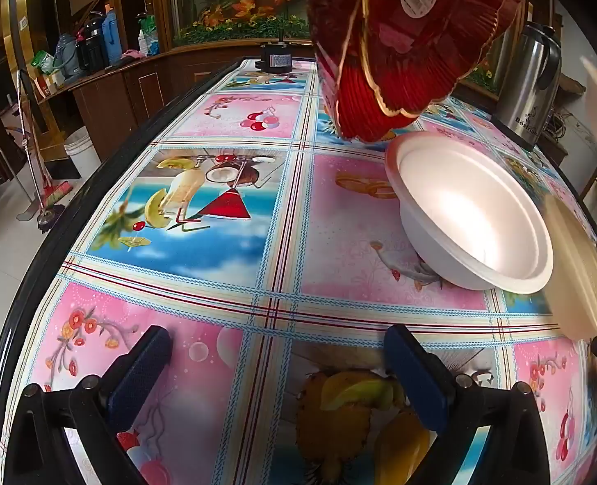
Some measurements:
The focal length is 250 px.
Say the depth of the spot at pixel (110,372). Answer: 5.9 cm
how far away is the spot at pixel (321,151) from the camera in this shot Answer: 20.5 cm
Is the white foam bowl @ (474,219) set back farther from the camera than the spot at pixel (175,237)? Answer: Yep
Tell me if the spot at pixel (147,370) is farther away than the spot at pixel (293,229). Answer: Nope
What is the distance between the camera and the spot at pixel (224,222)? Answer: 14.9 cm
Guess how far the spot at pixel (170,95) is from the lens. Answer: 105.5 cm
